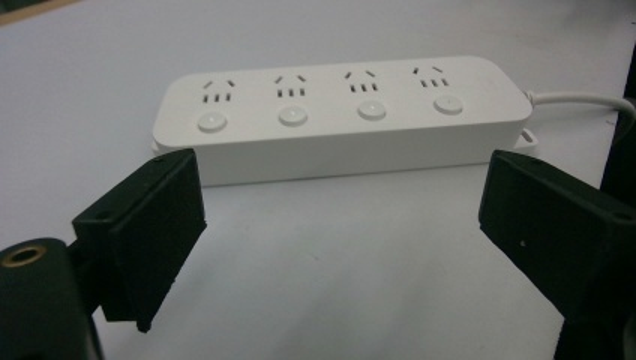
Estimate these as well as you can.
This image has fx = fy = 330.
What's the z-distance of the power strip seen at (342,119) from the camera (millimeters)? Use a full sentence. The power strip seen at (342,119) sits 173 millimeters from the camera.
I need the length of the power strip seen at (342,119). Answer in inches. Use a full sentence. The estimated length of the power strip seen at (342,119) is 7.9 inches.
